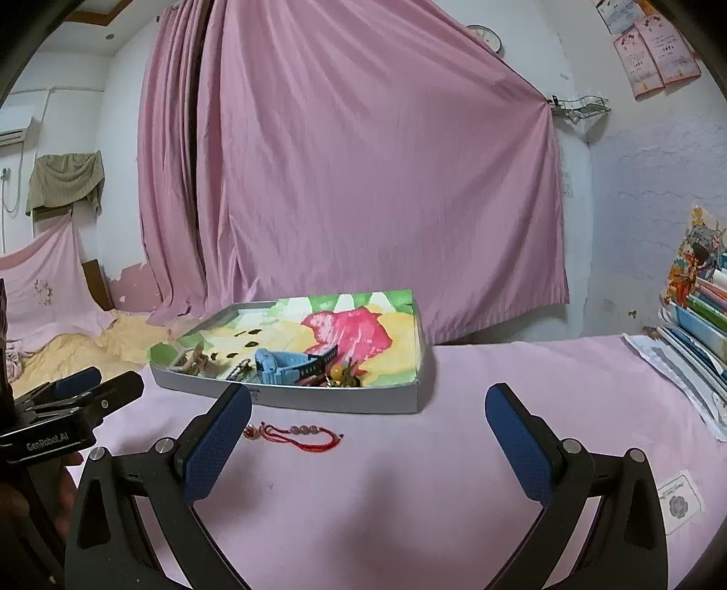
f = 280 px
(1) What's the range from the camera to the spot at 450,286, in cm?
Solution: 103.3
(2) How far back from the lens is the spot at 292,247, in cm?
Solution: 106.0
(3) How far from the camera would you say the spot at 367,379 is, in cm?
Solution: 30.0
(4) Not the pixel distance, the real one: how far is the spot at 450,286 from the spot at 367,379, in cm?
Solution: 81.5
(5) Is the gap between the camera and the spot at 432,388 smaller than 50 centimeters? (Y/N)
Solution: Y
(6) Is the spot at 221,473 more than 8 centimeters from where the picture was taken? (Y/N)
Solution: Y
